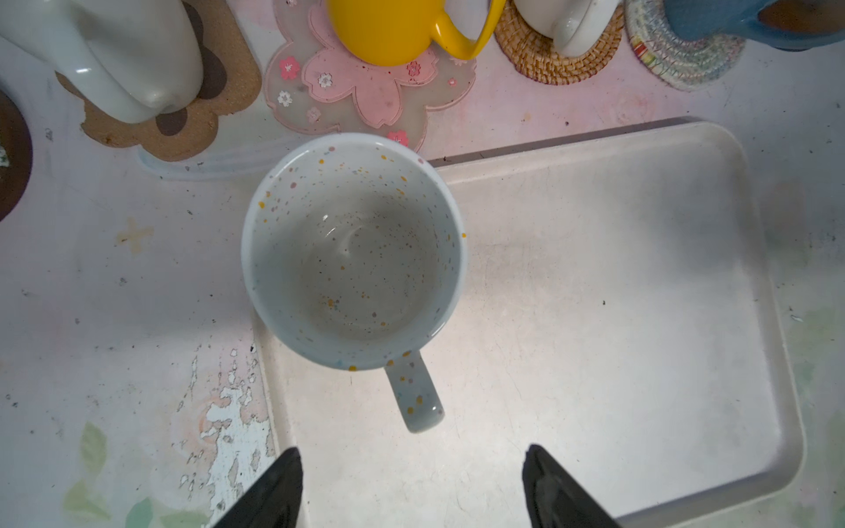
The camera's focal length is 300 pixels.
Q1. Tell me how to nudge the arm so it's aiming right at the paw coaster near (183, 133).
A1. The end effector points straight at the paw coaster after shifting 0.156 metres left and 0.081 metres up.

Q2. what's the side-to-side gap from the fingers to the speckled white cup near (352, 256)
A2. The side offset from the fingertips to the speckled white cup works out to 0.043 metres left.

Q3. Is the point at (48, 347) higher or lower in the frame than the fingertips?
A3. In the frame, the point at (48, 347) appears higher than the fingertips.

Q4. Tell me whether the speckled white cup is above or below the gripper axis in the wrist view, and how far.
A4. In the end effector frame, the vertical misalignment between the approach axis and the speckled white cup is 0.009 metres up.

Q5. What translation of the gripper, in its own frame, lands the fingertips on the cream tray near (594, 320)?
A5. In the end effector's own frame, reaching the cream tray near (594, 320) takes a move of 0.137 metres right, 0.039 metres down and 0.125 metres forward.

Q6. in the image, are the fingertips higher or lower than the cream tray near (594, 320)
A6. The fingertips are lower in the image.

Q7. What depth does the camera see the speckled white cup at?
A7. The speckled white cup lies at roughly 0.205 metres from the camera.

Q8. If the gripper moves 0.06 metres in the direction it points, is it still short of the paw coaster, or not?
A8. Yep.

